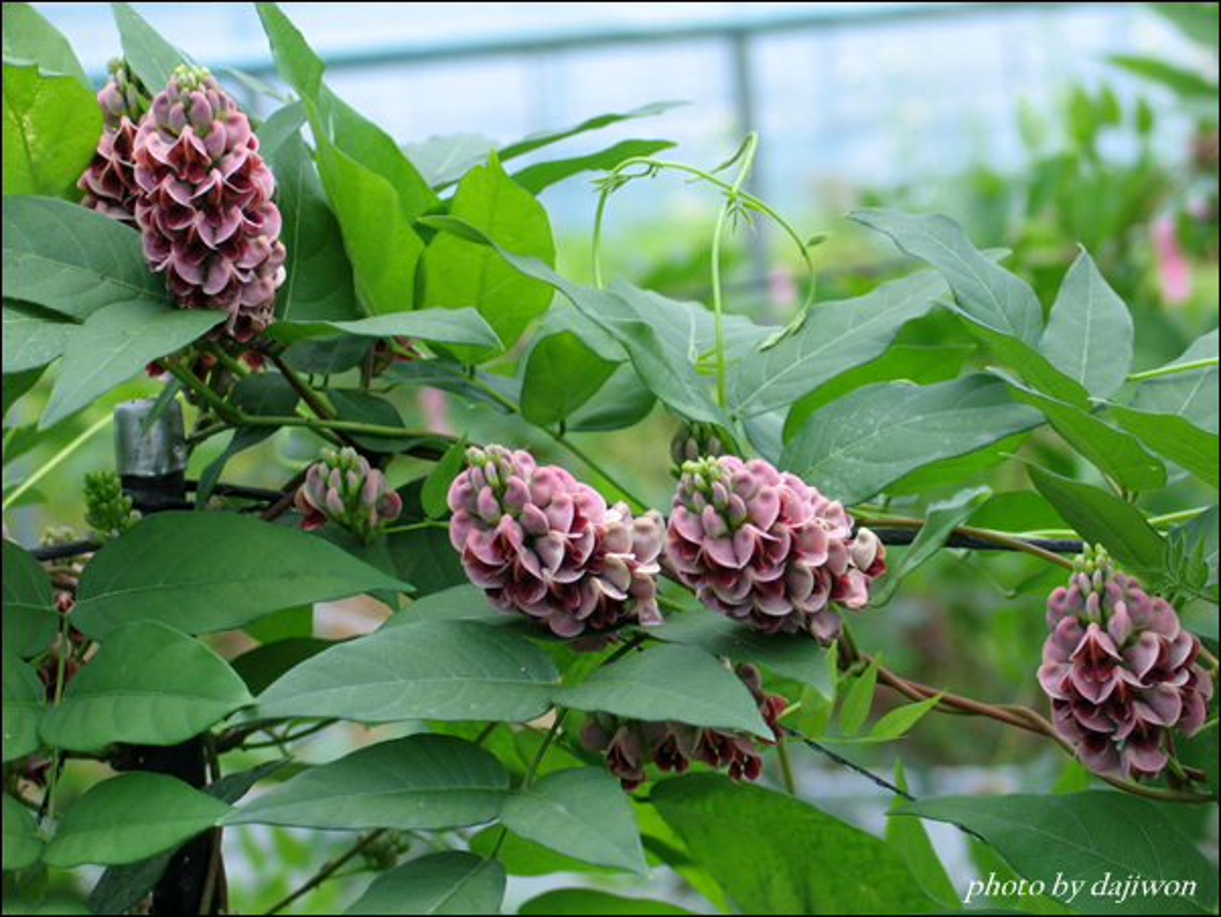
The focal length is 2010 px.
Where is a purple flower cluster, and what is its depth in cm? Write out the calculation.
Pixel: (191, 193)
Opposite edges: (120, 65), (262, 329)
Size in the image = sqrt((262 - 120)^2 + (329 - 65)^2) = 300 px
Physical size: about 7.3 cm
Distance from the camera = focal length * physical size / size in the image = 2010 * 7.3 / 300 = 48.9 cm
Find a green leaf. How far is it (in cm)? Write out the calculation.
Pixel: (211, 577)
Opposite edges: (82, 581), (402, 585)
Size in the image = sqrt((402 - 82)^2 + (585 - 581)^2) = 320 px
Physical size: about 7.5 cm
Distance from the camera = focal length * physical size / size in the image = 2010 * 7.5 / 320 = 47.1 cm
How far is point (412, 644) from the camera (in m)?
0.455
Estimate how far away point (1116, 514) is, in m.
0.501
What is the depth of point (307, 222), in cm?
53.6
